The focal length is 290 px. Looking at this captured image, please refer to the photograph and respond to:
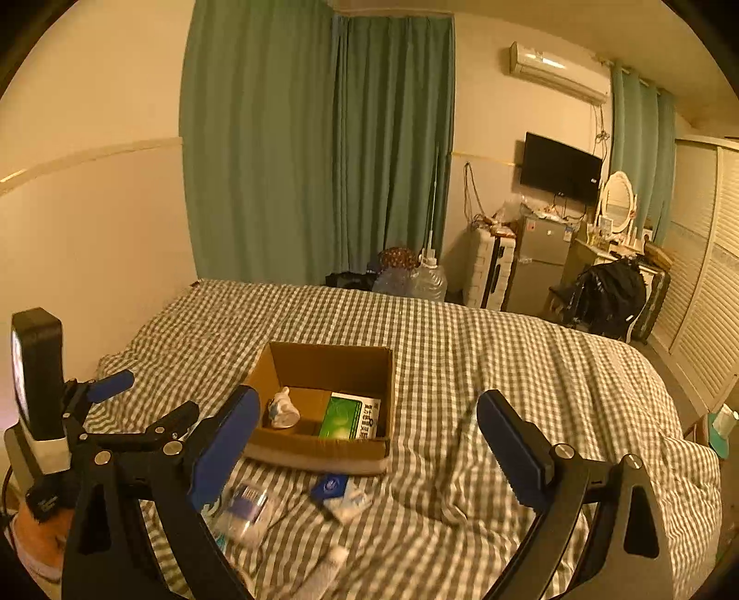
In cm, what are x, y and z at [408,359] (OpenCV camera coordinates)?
(8.3, 10.5, 59.2)

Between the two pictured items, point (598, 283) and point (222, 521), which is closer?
point (222, 521)

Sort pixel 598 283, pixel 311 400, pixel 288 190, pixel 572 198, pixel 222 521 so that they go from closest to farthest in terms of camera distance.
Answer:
1. pixel 222 521
2. pixel 311 400
3. pixel 598 283
4. pixel 288 190
5. pixel 572 198

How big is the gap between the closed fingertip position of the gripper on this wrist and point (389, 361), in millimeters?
344

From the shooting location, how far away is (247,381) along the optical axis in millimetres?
396

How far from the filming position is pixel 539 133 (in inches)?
63.56

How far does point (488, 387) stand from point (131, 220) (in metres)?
0.936

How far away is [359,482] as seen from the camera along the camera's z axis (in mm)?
360

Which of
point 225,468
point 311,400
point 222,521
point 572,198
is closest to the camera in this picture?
point 225,468

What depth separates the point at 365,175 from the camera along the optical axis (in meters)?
2.162

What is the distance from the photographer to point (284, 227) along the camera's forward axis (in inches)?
59.95

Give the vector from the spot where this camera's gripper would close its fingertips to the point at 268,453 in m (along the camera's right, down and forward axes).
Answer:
(-0.145, 0.170, 0.222)

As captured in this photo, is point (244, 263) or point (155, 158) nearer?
point (155, 158)

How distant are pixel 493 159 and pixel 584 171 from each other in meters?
0.795

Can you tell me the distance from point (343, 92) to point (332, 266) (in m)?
1.551

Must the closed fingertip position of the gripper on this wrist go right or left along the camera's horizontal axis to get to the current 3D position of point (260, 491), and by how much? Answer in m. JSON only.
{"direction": "left", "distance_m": 0.140}

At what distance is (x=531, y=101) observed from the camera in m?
1.509

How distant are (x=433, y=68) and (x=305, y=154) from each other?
1.299 m

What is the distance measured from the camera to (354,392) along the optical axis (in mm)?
523

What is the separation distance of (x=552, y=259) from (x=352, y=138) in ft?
5.931

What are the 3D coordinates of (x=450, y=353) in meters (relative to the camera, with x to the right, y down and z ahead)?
(0.178, 0.097, 0.600)

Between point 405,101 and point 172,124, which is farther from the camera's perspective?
point 405,101

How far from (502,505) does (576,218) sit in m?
2.389

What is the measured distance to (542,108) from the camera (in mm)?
1503

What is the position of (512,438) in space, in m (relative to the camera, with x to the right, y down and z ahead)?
(0.047, 0.042, 0.077)

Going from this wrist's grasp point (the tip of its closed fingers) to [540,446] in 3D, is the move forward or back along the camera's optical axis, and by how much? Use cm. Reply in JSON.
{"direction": "back", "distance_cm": 6.0}

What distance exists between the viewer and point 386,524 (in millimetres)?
286
